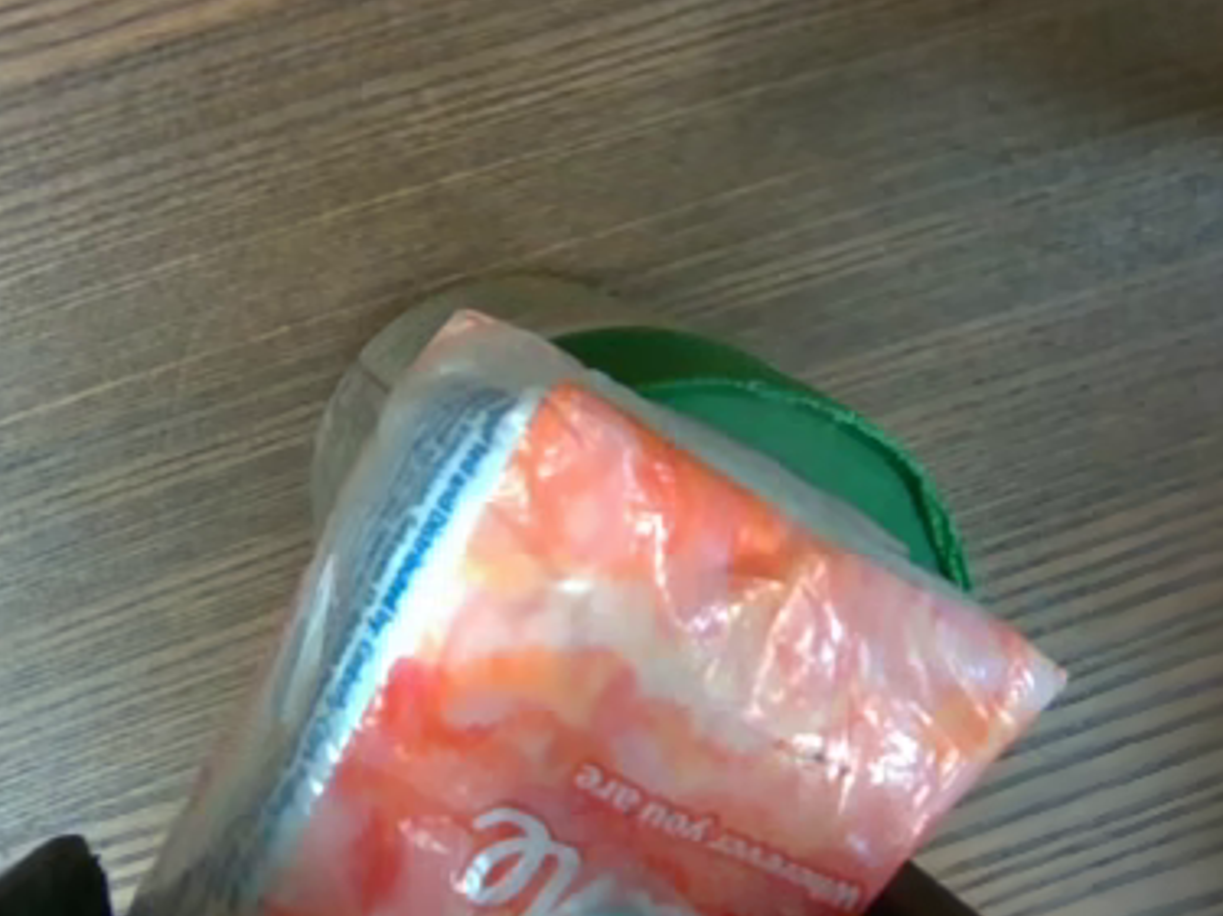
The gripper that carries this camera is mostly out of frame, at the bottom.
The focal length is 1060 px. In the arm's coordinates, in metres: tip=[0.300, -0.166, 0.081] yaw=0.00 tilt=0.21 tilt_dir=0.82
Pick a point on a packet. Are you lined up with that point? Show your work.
Packet: at (621, 731)
Going straight down, the gripper lands at: (457, 891)
Offset right in the image ≈ 0.009 m
Offset up in the image ≈ 0.026 m
Image right, in the arm's axes = (cos(yaw), sin(yaw)) = (cos(0.00), sin(0.00)) = (1.000, 0.000)
Image up, in the arm's axes = (-sin(yaw), cos(yaw)) = (0.000, 1.000)
Move = offset right · image right + offset up · image up = 0.009 · (1.000, 0.000) + 0.026 · (0.000, 1.000) = (0.009, 0.026) m
New position = tip + move = (0.300, -0.166) + (0.009, 0.026) = (0.309, -0.140) m
Length of the move = √(0.009² + 0.026²) = 0.028 m
Lined up (within 0.02 m)? 0.028 ≥ 0.02, so no
